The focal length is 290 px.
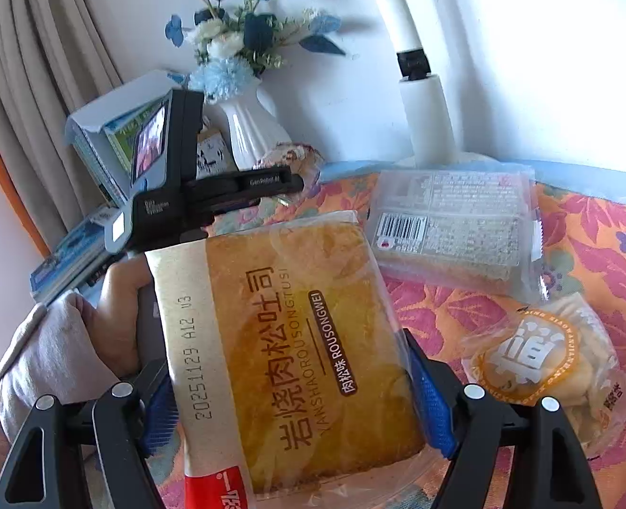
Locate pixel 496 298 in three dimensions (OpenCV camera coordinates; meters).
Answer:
(0.114, 0.027, 0.155)

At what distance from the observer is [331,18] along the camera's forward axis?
28.5cm

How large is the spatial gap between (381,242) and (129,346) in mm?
191

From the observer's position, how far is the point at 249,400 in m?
0.078

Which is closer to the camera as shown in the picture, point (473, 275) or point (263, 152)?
point (473, 275)

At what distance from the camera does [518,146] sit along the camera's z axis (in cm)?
27.7

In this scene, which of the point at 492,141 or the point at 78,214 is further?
the point at 78,214

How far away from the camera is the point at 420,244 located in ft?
0.607

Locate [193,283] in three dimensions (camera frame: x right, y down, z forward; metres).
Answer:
(-0.040, 0.010, 0.092)

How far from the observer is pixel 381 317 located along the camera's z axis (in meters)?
0.098

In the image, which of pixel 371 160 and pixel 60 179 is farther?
pixel 60 179

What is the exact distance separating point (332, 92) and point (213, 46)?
6.95 inches

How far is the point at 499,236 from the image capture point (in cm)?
16.4

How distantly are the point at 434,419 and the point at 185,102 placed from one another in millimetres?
243

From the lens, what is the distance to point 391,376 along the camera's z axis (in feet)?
0.285

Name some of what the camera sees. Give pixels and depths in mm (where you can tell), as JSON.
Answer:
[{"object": "barcode pack", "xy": [456, 231], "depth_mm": 176}, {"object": "toast pack", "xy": [291, 345], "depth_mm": 88}, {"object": "round pastry", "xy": [546, 366]}]

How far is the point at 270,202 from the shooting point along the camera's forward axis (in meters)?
0.300

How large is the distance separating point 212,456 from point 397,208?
0.191 metres
